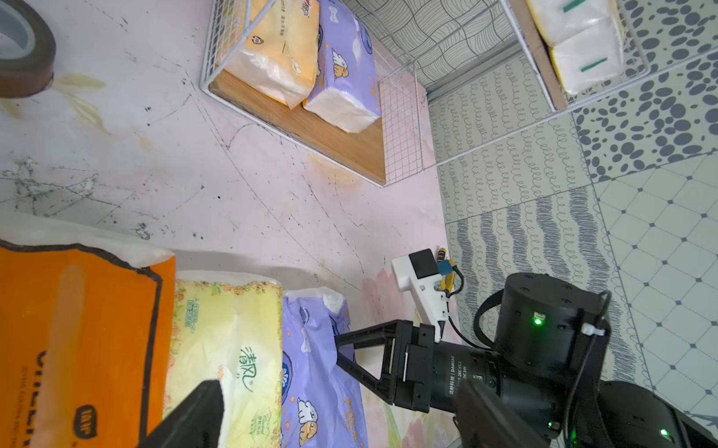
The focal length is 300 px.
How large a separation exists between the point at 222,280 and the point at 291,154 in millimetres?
199

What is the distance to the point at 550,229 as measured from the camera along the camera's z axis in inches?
24.17

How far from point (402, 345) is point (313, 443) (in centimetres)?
10.7

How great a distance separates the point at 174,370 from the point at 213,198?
152 mm

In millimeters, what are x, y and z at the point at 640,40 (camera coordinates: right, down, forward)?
(508, -312, 578)

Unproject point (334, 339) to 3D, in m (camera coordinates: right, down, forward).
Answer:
(-0.025, 0.104, 0.283)

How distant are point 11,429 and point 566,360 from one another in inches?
12.23

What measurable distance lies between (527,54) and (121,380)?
14.30 inches

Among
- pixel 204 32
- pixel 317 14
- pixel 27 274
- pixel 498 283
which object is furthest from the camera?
pixel 498 283

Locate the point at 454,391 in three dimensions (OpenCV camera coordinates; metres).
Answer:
(0.079, 0.132, 0.252)

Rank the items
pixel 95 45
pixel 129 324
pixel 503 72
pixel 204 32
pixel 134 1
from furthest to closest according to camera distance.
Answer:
pixel 503 72
pixel 204 32
pixel 134 1
pixel 95 45
pixel 129 324

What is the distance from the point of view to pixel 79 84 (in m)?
0.208

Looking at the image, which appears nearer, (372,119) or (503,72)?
(372,119)

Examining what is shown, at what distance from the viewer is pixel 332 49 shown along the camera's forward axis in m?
0.350

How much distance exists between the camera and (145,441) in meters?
0.065

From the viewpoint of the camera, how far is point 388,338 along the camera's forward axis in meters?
0.274

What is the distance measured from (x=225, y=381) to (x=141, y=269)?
0.083 m

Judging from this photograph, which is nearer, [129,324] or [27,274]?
[27,274]

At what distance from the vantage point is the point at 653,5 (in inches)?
22.67

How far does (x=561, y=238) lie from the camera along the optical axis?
1.965ft

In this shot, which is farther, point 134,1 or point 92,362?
point 134,1

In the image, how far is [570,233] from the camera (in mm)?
591

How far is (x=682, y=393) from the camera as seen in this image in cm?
47.1
